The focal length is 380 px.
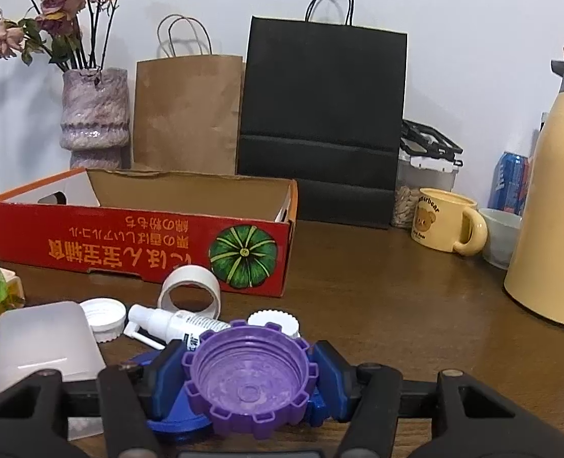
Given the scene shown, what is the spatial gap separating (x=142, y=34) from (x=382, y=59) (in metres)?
0.46

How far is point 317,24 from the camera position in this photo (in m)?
0.54

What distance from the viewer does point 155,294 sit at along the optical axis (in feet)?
1.04

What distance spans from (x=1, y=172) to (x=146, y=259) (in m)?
0.71

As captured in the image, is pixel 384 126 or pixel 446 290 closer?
pixel 446 290

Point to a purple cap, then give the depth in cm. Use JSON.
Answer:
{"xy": [252, 388], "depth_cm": 12.6}

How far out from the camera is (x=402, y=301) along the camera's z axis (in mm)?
353

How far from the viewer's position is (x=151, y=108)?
2.085ft

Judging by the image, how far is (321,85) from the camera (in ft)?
1.83

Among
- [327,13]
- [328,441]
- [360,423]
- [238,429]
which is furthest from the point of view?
[327,13]

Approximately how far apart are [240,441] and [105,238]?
0.754 feet

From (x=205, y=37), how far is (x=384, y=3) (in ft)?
1.13

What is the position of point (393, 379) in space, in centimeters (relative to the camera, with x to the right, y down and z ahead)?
(2.9, 3.7, 8.7)

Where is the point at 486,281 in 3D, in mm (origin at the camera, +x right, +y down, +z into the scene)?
(260, 61, 425)

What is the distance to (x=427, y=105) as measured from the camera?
0.66 m

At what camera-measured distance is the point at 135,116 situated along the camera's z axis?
651 millimetres

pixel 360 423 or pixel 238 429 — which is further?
pixel 238 429

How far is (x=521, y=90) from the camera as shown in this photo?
630mm
